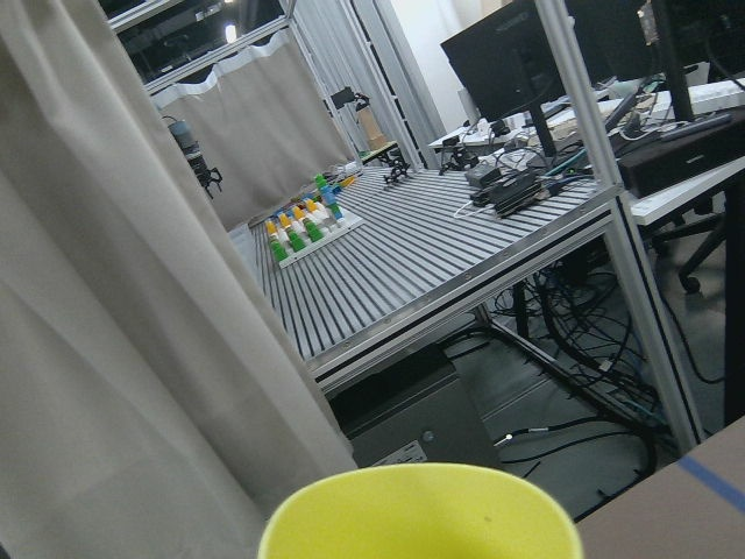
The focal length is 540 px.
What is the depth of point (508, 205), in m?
1.10
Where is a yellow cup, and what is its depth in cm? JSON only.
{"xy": [408, 511], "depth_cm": 16.1}
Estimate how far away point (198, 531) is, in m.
0.90
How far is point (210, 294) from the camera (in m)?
0.78
